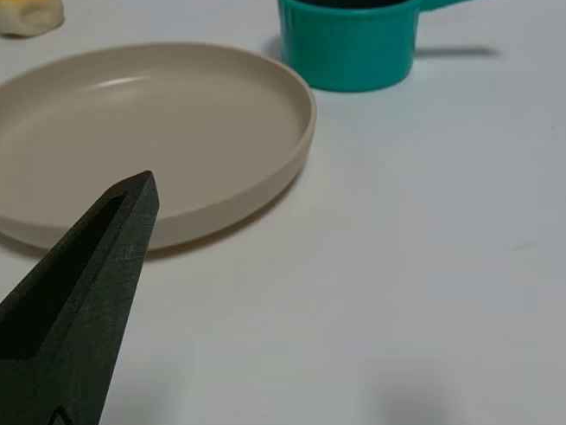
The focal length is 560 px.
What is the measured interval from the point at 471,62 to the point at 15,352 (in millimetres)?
456

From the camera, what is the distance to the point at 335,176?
1.129 ft

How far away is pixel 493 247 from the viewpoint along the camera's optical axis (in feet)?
0.95

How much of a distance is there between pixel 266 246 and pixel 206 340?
2.59 inches

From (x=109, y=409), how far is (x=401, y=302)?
134 mm

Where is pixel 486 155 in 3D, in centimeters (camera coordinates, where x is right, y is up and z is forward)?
(13.2, 3.7, 35.7)

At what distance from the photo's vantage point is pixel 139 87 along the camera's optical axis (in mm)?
423

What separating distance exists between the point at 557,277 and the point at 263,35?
1.173ft

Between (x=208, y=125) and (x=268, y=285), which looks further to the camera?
(x=208, y=125)

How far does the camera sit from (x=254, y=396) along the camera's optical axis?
226 millimetres

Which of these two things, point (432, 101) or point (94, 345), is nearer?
point (94, 345)

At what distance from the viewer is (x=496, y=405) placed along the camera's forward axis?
8.55 inches

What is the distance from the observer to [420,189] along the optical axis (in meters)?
0.33

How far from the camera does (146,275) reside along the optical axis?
0.28 meters

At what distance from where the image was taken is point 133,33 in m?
0.54

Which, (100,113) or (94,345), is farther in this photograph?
(100,113)

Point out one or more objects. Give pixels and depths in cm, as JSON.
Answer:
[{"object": "small teal ribbed saucepan", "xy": [350, 33], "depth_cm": 39.5}, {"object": "large round beige-tan plate", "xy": [22, 219], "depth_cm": 27.0}]

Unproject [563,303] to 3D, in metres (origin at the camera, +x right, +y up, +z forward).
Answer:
(0.133, -0.043, 0.257)
